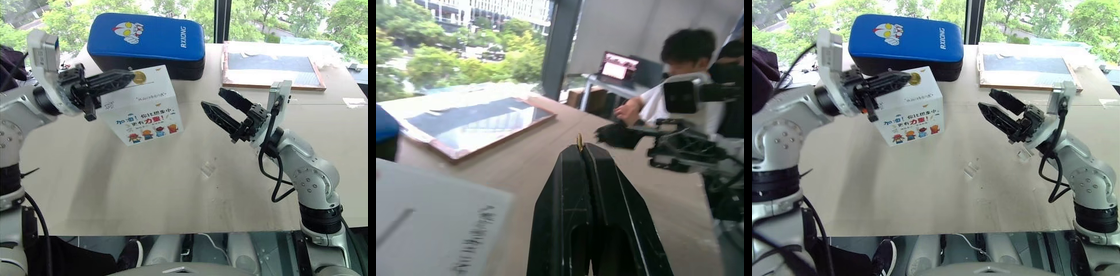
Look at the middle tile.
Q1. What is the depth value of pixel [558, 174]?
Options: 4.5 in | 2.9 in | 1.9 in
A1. 2.9 in

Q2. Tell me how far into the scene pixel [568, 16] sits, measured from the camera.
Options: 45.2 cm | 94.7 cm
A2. 94.7 cm

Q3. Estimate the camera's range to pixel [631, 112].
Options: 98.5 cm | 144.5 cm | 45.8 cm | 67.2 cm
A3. 98.5 cm

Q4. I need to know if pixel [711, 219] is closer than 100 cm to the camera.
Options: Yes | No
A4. Yes

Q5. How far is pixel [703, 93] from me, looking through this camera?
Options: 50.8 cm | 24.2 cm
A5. 24.2 cm

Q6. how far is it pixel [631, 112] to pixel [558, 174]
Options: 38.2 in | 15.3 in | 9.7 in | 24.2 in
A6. 38.2 in

